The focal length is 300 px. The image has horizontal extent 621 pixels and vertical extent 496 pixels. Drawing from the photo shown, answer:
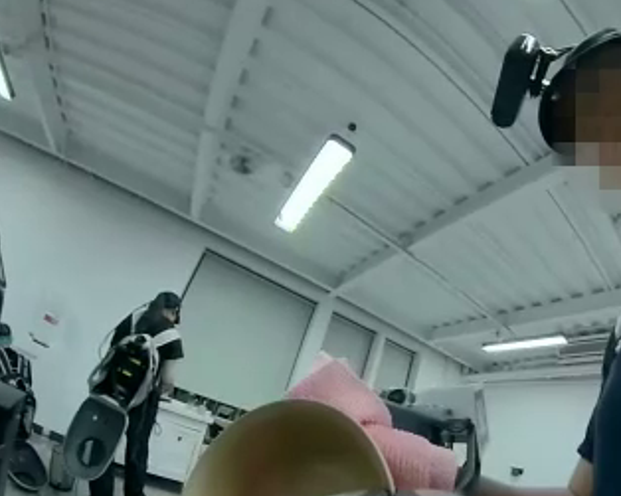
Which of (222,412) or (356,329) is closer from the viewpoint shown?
(222,412)

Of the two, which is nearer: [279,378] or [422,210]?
[422,210]

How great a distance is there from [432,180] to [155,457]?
342.5cm

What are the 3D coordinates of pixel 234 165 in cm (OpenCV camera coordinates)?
(-58.4, -64.4, 241.3)

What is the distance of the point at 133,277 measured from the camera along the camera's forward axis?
11.126 ft

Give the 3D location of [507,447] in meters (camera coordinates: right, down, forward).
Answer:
(2.990, 2.950, 3.192)

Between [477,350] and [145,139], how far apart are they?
526.5 cm

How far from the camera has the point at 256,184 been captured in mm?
3142

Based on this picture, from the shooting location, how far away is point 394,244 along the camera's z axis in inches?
109.50

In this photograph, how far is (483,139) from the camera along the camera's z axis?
183.7 centimetres

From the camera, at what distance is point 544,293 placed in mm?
2655

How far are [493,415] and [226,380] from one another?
4.248 m

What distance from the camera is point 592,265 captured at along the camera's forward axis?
2.076 metres

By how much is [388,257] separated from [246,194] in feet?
5.363

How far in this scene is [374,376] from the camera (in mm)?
3973

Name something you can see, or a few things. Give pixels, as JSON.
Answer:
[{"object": "bowl", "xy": [277, 461]}, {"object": "pink cloth", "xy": [376, 419]}]

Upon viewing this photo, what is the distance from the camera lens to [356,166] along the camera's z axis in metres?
2.508
